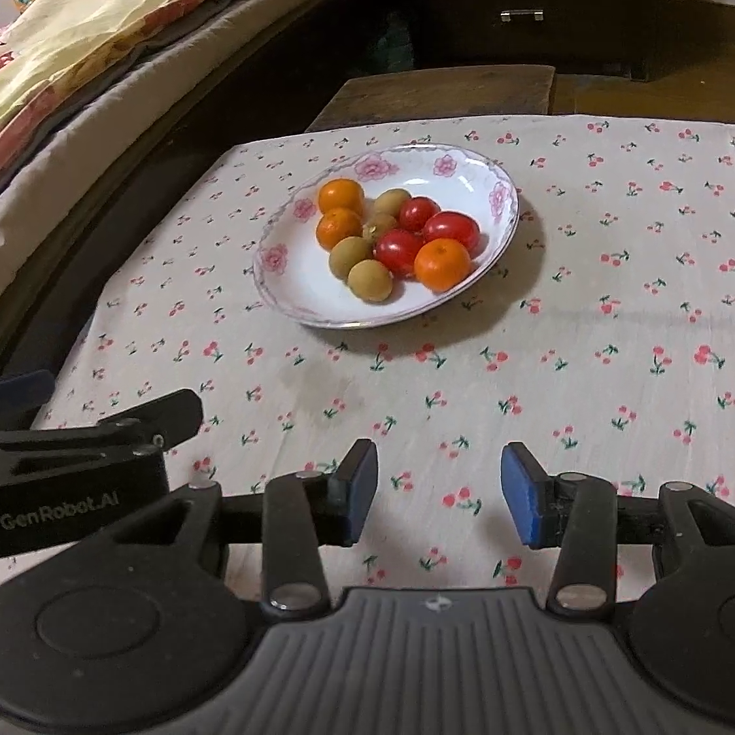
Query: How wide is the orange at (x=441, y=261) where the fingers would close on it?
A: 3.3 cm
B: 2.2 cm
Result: A
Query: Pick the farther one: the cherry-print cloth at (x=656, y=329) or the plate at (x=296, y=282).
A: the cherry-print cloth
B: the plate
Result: B
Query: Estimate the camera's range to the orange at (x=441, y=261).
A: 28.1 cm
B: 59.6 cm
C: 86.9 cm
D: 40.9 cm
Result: A
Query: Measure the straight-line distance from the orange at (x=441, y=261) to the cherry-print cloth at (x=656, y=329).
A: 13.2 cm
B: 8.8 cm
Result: A
